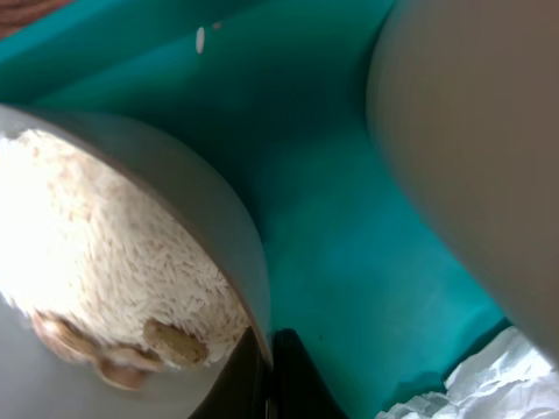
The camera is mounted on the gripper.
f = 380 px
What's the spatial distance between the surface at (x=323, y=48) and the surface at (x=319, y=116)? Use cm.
1.7 centimetres

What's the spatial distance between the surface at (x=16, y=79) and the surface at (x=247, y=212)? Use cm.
7.5 centimetres

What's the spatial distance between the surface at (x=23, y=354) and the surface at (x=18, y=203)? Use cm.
5.8 centimetres

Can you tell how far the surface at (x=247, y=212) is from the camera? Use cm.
11.4 centimetres

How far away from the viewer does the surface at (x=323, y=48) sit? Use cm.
9.5 centimetres

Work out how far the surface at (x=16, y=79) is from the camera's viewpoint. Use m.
0.104 metres

